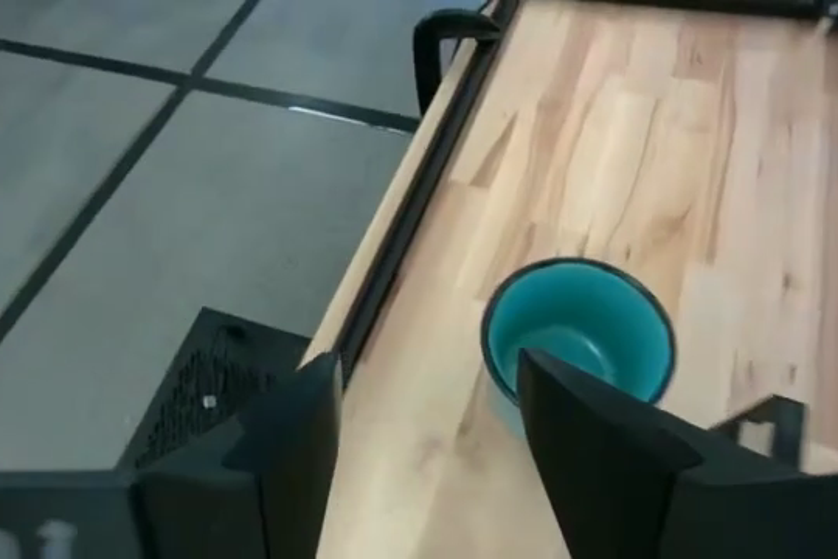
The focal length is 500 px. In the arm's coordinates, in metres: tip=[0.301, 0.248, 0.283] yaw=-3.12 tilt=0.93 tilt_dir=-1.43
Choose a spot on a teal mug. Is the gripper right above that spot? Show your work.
Teal mug: pixel (570, 309)
Going straight down, the gripper lands at: (467, 531)
Offset right in the image ≈ 0.089 m
Offset up in the image ≈ 0.138 m
Image right, in the arm's axes = (cos(yaw), sin(yaw)) = (cos(-3.12), sin(-3.12)) = (-1.000, -0.022)
Image up, in the arm's axes = (-sin(yaw), cos(yaw)) = (0.022, -1.000)
Move = offset right · image right + offset up · image up = 0.089 · (-1.000, -0.022) + 0.138 · (0.022, -1.000) = (-0.086, -0.140) m
New position = tip + move = (0.301, 0.248) + (-0.086, -0.140) = (0.215, 0.108) m
Distance to move = √((-0.086)² + (-0.140)²) = 0.164 m
Lined up (within 0.02 m)? 0.164 ≥ 0.02, so no
